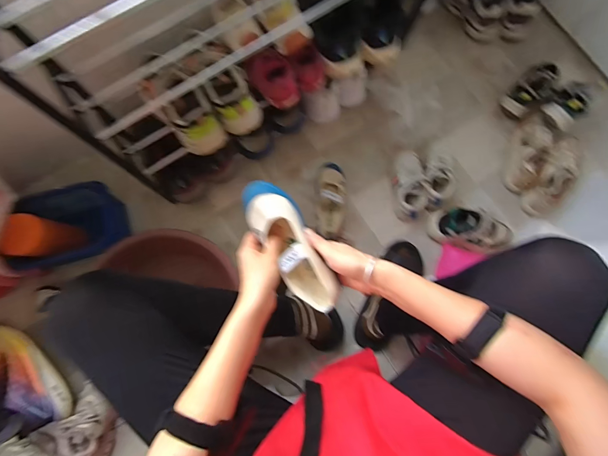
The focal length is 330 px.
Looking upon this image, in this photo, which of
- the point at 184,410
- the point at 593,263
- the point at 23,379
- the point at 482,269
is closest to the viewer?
the point at 184,410

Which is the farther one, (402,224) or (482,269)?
(402,224)

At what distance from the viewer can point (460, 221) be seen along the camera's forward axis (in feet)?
2.53

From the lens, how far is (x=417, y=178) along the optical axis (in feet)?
2.58

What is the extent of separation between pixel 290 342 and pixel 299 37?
0.65 meters

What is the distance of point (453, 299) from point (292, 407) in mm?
301

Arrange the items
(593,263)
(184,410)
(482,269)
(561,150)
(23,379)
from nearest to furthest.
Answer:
1. (184,410)
2. (593,263)
3. (482,269)
4. (23,379)
5. (561,150)

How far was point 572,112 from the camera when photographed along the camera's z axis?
73.5cm

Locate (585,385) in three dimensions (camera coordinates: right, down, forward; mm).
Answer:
(259, 145, 299)

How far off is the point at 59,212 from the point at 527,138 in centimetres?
111.9

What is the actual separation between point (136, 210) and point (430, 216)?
2.326 ft

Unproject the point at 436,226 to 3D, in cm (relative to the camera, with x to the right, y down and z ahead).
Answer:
(32.1, -0.3, 78.9)

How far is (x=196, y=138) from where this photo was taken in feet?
2.01

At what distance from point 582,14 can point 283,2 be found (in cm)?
91.4

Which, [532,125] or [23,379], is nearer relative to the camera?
[23,379]

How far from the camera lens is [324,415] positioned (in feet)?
1.60

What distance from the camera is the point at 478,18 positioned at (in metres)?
0.84

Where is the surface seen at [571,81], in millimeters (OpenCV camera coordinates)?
(629, -345, 765)

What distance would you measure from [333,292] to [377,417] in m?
0.19

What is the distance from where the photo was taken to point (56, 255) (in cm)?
69.8

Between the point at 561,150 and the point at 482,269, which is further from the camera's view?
the point at 561,150

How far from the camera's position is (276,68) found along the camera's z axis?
23.78 inches

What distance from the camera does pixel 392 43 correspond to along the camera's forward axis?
65.3 cm
